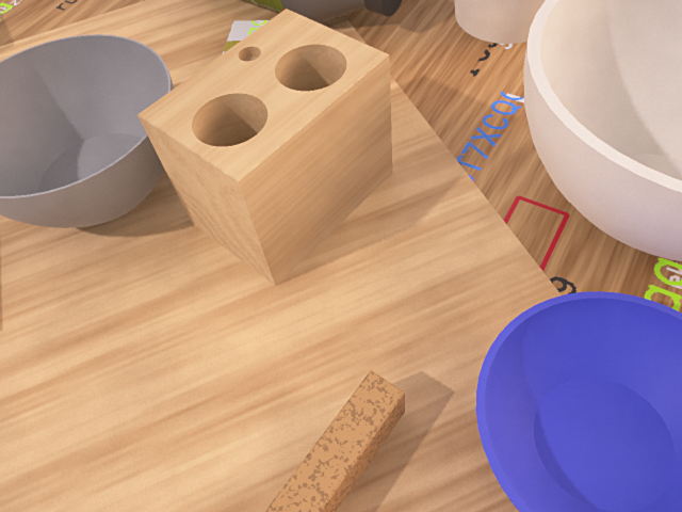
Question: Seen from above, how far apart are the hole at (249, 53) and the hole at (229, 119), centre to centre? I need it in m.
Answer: approx. 0.043 meters

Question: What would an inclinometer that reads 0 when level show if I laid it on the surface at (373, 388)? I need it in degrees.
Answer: approx. 0 deg

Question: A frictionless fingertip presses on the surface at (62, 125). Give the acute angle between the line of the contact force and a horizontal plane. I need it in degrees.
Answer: approx. 36 deg

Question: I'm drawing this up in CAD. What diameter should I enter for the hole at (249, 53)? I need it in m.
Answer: approx. 0.011 meters

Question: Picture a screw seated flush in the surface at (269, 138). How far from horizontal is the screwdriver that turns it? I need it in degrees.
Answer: approx. 90 deg

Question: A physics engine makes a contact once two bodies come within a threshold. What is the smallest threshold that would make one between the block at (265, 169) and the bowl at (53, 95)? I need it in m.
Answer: approx. 0.007 meters

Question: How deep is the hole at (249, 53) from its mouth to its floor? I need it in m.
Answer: approx. 0.005 meters

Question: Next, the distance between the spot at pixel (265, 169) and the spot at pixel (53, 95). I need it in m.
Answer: approx. 0.184 meters

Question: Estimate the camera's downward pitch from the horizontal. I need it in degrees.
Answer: approx. 55 deg

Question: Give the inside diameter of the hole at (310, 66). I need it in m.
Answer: approx. 0.032 meters

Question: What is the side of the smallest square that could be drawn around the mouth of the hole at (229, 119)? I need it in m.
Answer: approx. 0.032 meters

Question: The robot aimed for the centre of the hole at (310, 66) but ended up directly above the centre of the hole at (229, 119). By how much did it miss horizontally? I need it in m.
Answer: approx. 0.045 meters

